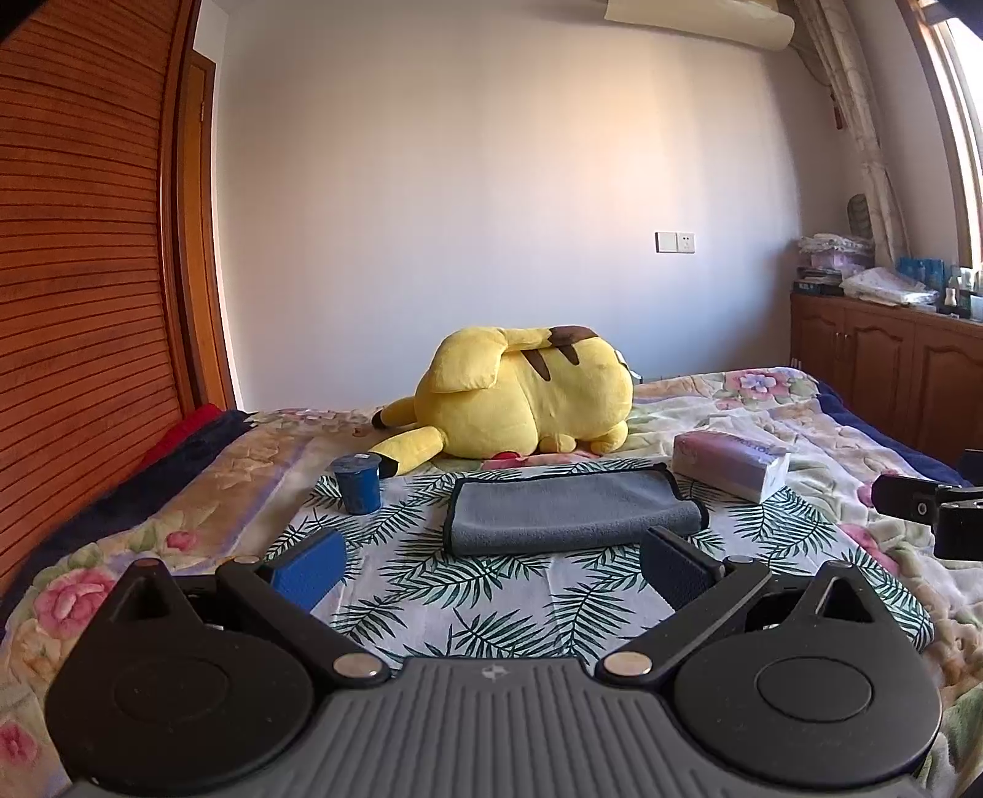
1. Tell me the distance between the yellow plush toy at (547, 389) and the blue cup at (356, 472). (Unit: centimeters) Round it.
Around 35 centimeters
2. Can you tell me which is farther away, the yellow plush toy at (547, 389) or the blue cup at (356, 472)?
The yellow plush toy
